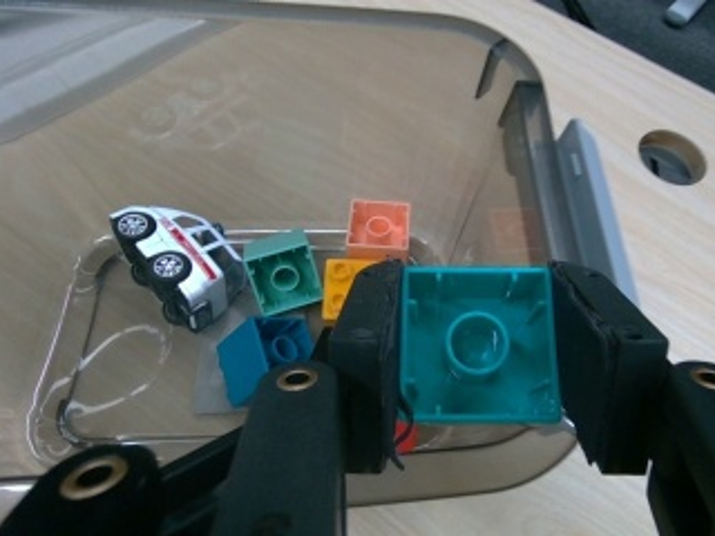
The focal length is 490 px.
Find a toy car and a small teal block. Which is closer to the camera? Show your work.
Toy car: at (184, 260), depth ≈ 21.5 cm
Small teal block: at (477, 340), depth ≈ 9.7 cm
Comparison: 9.7 < 21.5
Closer: small teal block
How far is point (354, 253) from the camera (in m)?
0.251
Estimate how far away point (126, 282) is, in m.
0.253
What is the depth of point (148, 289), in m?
0.253
